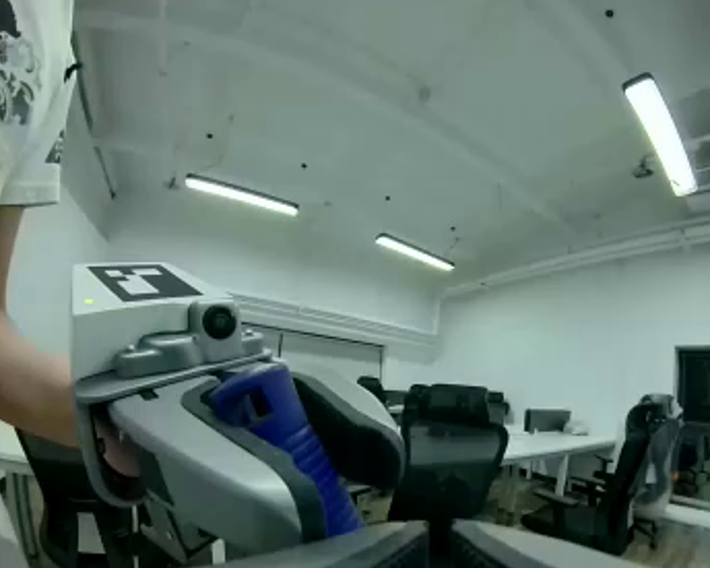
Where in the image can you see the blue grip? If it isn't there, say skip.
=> (289, 430)
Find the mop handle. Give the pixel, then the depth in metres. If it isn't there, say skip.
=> skip
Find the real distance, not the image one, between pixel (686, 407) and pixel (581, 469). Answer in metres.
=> 1.61
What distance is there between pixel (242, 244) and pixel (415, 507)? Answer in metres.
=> 4.81
